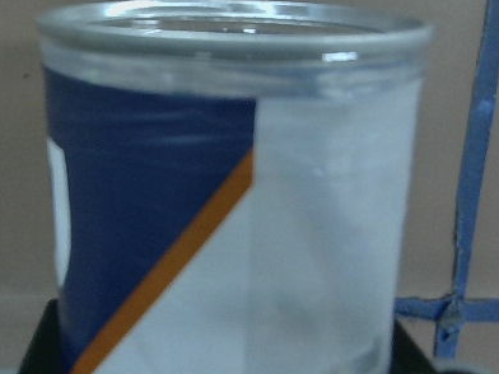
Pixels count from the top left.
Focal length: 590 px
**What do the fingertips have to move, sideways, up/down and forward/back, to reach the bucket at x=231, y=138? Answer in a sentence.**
The arm brings its fingertips to the bucket at x=231, y=138 by translating the gripper 3 millimetres right, 55 millimetres up and 21 millimetres back.

